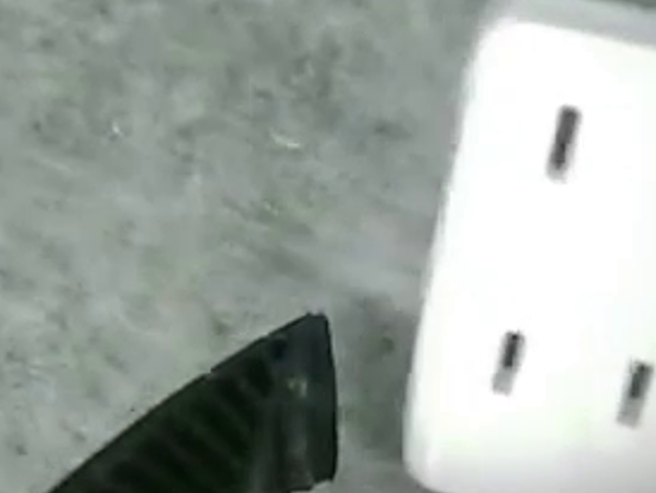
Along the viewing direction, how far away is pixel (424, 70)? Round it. About 11 centimeters.
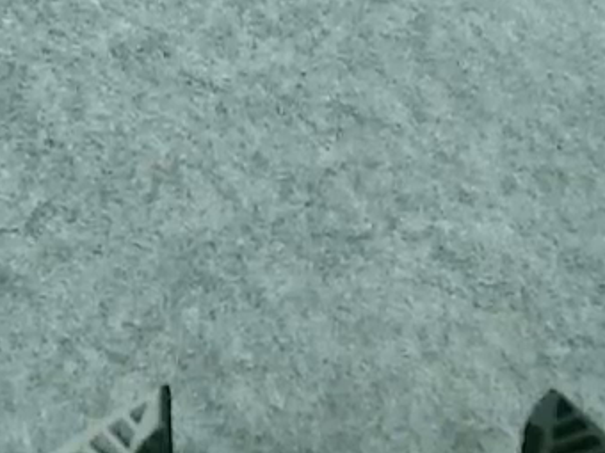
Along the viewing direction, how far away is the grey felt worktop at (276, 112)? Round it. About 22 centimeters.
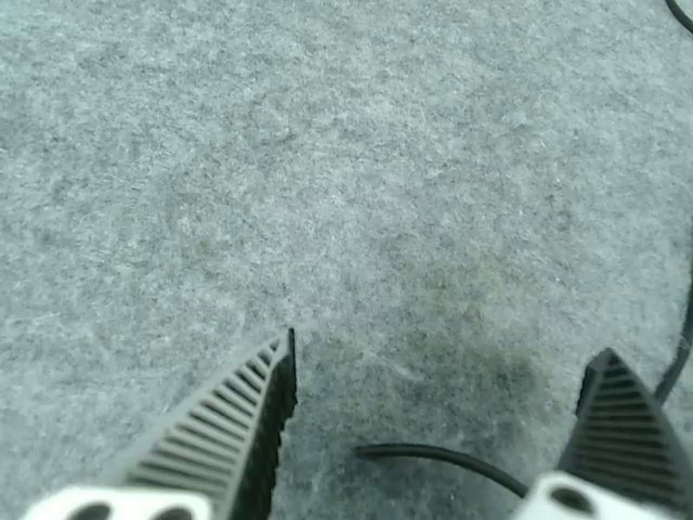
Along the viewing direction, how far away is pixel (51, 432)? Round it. About 14 centimeters.
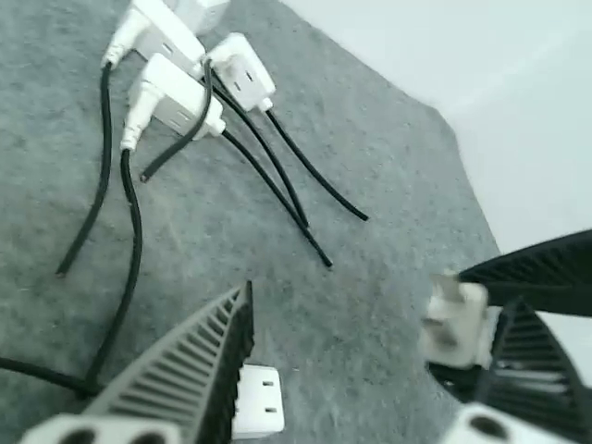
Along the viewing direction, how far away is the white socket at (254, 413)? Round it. About 19 centimeters.
